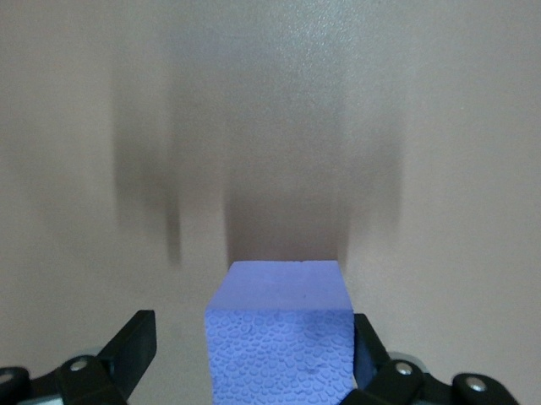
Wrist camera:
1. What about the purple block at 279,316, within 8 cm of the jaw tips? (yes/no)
Yes
